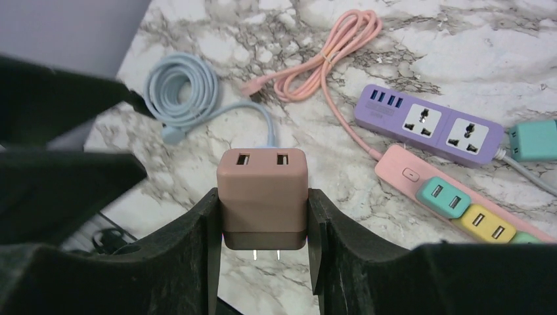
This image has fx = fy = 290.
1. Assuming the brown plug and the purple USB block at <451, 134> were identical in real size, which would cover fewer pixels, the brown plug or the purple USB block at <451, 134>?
The purple USB block.
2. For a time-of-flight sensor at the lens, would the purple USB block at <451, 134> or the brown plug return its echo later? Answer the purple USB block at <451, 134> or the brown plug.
The purple USB block.
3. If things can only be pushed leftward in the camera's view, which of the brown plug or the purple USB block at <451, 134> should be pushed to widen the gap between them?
The brown plug.
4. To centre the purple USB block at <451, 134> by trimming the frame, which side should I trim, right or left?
Left.
